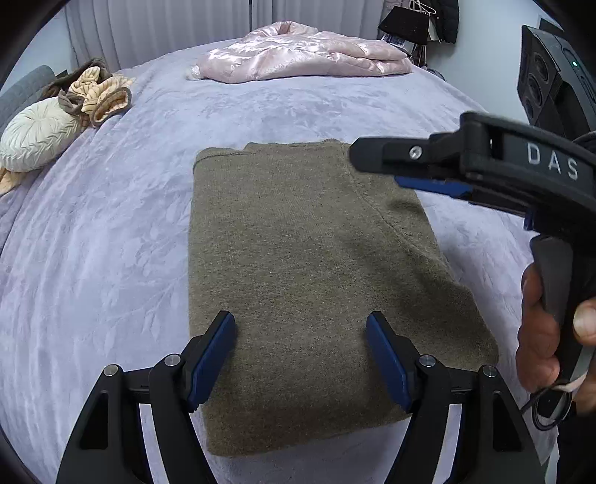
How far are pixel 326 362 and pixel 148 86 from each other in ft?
2.78

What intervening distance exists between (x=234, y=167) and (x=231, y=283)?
11.4 cm

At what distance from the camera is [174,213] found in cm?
19.9

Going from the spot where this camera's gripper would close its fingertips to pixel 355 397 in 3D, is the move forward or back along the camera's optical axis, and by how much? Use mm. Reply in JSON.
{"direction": "back", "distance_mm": 25}

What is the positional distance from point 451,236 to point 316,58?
479 mm

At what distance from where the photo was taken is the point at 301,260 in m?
0.15

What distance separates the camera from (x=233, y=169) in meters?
0.19

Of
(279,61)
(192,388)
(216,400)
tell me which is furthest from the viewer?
(279,61)

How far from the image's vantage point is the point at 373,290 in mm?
140

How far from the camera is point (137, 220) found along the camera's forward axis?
0.634 ft

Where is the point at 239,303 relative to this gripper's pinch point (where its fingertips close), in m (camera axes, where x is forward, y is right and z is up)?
(-0.002, -0.034, 0.005)

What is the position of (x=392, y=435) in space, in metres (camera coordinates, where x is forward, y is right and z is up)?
(0.107, 0.062, -0.121)

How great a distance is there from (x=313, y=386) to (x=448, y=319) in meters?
0.10

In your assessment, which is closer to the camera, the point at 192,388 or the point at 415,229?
the point at 192,388

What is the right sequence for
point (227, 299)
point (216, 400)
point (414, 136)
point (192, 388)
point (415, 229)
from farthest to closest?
point (414, 136) → point (415, 229) → point (227, 299) → point (216, 400) → point (192, 388)

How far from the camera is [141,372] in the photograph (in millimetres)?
64

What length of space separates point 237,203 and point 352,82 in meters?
0.45

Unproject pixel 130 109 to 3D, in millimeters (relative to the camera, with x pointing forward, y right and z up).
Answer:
(371, -425, 362)

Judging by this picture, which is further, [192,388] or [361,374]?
[361,374]

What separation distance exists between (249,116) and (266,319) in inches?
11.87

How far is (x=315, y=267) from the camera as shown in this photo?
14.5 centimetres

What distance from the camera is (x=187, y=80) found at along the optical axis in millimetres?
443

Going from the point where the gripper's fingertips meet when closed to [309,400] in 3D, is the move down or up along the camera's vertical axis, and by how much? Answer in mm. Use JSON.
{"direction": "down", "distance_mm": 44}

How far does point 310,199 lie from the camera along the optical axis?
0.583 ft

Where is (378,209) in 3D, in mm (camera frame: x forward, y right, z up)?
(178, 66, 36)

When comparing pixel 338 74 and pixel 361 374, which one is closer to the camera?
pixel 361 374

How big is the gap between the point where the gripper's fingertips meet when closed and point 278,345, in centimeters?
2.3
